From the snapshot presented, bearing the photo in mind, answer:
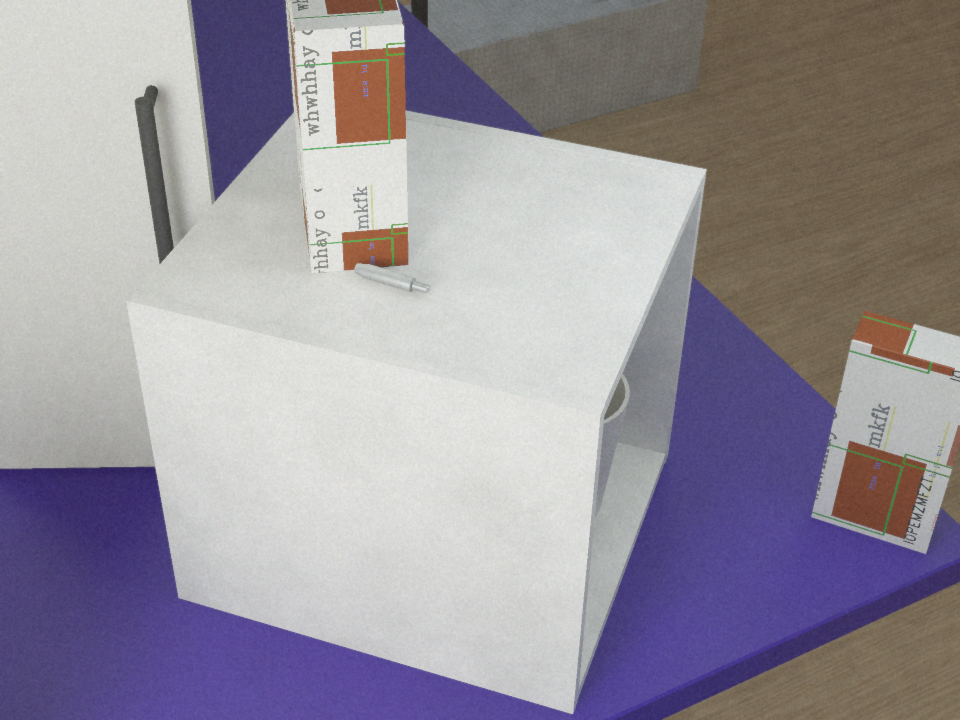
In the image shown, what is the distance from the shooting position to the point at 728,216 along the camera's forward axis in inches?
121.39

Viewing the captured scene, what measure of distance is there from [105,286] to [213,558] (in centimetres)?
20.6

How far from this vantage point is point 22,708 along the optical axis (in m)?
0.972

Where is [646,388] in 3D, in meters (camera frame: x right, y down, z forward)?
(0.127, 0.022, 1.119)

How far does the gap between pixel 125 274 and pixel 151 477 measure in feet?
0.622

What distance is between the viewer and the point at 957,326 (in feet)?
9.219

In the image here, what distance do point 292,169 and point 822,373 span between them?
187.4cm

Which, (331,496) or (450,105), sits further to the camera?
(450,105)

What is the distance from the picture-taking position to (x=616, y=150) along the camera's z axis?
3.276m

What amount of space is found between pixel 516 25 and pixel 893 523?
2.259 m

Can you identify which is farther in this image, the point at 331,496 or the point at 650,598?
the point at 650,598

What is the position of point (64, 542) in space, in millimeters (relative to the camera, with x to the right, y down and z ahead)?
(-307, 135, 1086)

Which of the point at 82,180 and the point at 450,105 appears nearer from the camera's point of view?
the point at 82,180

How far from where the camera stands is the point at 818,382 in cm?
267.8

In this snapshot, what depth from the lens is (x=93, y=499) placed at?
3.677 feet

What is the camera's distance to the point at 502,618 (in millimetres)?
939

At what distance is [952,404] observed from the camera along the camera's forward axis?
100.1cm
